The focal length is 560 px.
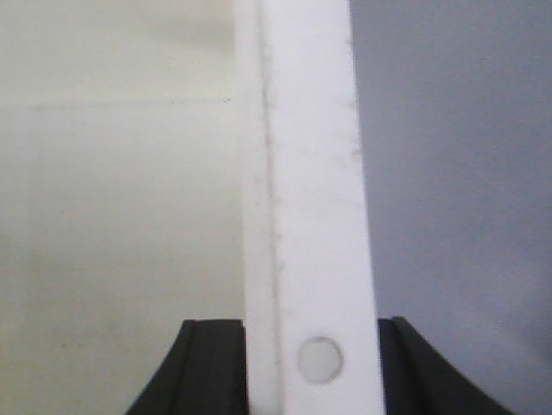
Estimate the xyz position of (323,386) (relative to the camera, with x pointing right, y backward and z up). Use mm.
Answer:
(7, -84, -27)

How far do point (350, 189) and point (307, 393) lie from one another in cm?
3.4

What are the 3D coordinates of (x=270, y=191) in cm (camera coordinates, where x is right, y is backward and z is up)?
(-0.1, -9.6, 0.3)

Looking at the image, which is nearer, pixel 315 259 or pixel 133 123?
pixel 315 259

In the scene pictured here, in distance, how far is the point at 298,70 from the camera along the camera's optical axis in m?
0.099

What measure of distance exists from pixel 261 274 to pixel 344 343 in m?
0.019

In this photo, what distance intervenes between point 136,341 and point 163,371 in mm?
208

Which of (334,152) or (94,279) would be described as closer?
(334,152)

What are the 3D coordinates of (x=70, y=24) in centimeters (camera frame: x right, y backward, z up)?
(-8.4, -23.1, 7.5)

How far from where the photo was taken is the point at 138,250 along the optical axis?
303 millimetres

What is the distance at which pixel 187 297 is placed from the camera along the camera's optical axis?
11.70 inches

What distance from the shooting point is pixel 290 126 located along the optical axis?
0.317 feet

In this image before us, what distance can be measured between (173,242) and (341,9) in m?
0.218

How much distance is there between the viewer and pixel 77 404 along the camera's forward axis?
0.286 meters

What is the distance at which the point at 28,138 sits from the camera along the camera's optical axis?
302 millimetres

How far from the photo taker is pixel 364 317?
0.088 m

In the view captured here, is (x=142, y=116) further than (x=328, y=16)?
Yes

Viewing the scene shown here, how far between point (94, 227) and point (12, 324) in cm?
6.4

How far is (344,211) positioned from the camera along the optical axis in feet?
0.311

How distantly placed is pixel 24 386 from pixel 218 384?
238mm

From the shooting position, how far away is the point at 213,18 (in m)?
0.231
